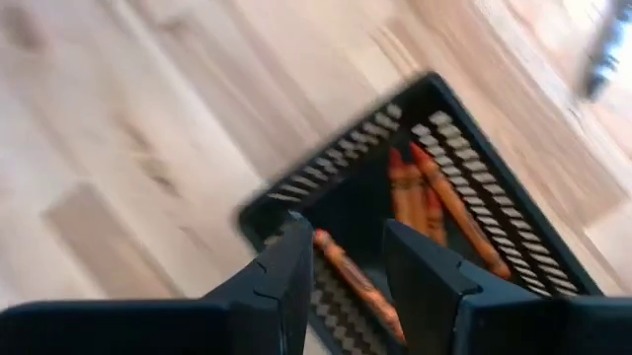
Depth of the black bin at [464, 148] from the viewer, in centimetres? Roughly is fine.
Roughly 15 centimetres.
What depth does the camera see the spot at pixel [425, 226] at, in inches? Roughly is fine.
Roughly 7 inches.
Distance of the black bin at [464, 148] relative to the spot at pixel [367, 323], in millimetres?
Roughly 112 millimetres.
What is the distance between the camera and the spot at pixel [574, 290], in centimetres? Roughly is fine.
Roughly 15 centimetres.
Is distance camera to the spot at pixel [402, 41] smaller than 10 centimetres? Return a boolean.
False
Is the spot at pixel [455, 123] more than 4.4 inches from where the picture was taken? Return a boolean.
True
